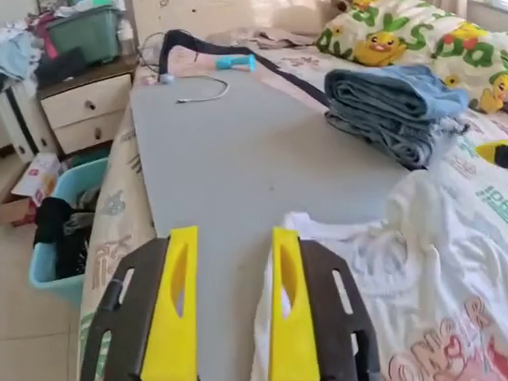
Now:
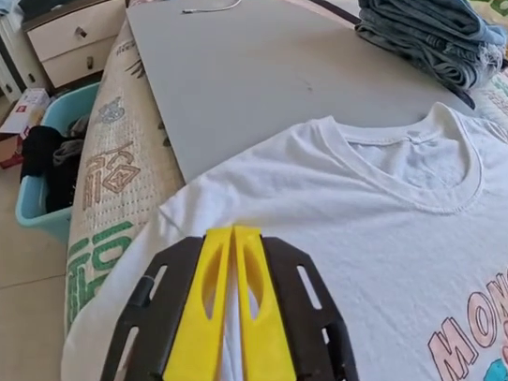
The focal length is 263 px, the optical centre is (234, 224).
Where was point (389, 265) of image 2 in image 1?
hidden
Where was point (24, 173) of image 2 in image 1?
[37, 240]
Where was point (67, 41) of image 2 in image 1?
[77, 112]
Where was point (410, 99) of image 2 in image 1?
[370, 186]
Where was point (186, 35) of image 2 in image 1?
[178, 129]
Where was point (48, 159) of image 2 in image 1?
[58, 229]
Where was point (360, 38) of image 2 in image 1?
[329, 125]
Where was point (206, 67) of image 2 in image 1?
[192, 168]
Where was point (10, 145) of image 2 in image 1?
[23, 206]
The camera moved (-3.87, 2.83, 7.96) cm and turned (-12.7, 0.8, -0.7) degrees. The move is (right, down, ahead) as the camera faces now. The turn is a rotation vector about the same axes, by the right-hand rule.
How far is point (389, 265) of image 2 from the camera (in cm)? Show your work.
In image 1: hidden, so can't triangulate
Depth ≈ 16.2 cm
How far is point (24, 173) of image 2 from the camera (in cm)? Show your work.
In image 1: (37, 240)
Lens distortion: too large to triangulate
Depth ≈ 54.5 cm
